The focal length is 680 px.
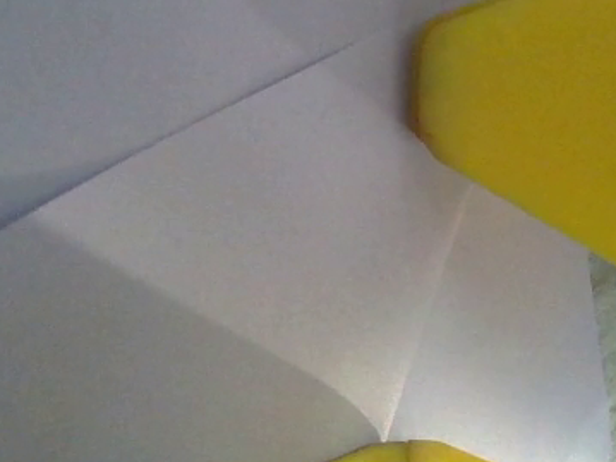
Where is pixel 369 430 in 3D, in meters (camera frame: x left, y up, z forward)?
(-0.008, -0.027, 0.090)

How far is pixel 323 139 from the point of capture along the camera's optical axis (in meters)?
0.077

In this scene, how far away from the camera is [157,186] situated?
6.7 centimetres

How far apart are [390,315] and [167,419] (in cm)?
3.1

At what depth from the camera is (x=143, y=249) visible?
0.067 meters

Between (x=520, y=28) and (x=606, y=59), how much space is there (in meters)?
0.010

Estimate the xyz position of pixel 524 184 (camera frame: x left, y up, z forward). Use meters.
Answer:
(-0.023, 0.005, 0.069)

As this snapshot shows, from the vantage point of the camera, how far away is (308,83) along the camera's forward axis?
7.4 cm

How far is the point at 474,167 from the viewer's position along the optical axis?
2.92 inches

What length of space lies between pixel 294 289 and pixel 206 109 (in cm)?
2.3

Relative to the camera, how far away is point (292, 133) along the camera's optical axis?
0.074 m

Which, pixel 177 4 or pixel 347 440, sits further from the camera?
pixel 347 440

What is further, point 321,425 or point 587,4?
point 321,425

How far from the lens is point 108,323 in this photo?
6.7 centimetres

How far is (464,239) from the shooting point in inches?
3.67

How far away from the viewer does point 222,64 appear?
68 millimetres

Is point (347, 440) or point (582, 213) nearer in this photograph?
point (582, 213)

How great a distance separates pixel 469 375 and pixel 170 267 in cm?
5.2

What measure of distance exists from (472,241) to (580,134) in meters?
0.034

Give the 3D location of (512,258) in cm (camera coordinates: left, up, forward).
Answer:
(-3.1, -0.4, 10.1)

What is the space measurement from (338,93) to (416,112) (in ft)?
0.040
